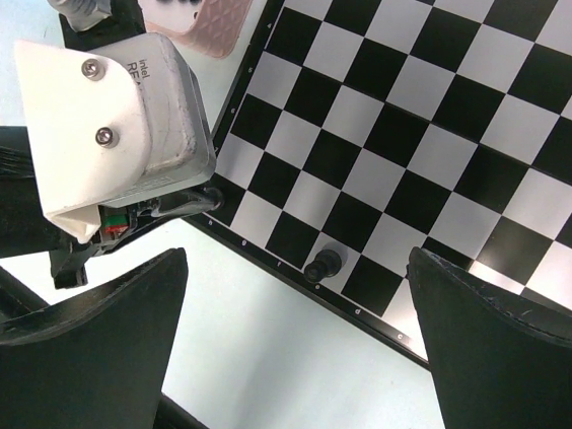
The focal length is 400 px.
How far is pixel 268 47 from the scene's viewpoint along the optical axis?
0.28 m

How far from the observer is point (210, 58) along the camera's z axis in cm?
31.5

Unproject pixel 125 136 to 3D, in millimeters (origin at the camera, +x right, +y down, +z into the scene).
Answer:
(-43, -21, 108)

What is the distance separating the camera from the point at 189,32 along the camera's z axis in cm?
26.4

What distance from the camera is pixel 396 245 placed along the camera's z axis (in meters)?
0.26

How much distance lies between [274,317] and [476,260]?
152 mm

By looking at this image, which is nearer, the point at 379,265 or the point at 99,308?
the point at 99,308

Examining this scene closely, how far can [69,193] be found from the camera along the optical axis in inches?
4.45

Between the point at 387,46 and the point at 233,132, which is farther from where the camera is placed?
the point at 233,132

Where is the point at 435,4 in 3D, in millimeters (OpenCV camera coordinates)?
(92, -129, 238)

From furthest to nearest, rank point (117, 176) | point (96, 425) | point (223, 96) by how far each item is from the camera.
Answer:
1. point (223, 96)
2. point (117, 176)
3. point (96, 425)

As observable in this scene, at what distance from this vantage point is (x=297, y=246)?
280 millimetres

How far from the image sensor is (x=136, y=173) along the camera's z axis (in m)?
0.11

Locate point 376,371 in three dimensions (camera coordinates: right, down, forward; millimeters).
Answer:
(65, 112, 280)

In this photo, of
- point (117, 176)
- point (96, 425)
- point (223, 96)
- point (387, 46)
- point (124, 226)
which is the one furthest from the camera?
point (223, 96)

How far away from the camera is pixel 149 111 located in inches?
4.36

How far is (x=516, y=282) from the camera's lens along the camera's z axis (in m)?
0.23

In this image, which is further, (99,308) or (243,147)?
(243,147)

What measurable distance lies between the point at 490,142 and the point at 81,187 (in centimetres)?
21.9

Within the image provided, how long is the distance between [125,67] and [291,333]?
0.777 feet

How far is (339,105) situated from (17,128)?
7.09 inches

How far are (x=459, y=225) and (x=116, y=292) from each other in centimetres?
20.6

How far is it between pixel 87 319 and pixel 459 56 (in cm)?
24.2
